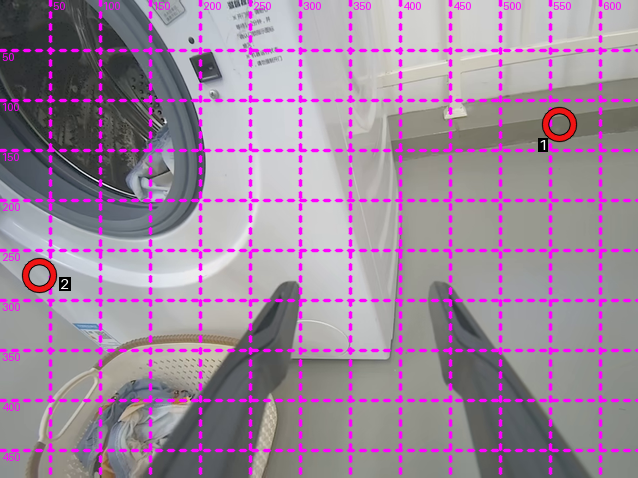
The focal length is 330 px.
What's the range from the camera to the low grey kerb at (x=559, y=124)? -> roughly 31.6 inches
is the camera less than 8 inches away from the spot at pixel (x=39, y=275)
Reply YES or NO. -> NO
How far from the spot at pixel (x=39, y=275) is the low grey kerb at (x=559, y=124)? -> roughly 45.7 inches
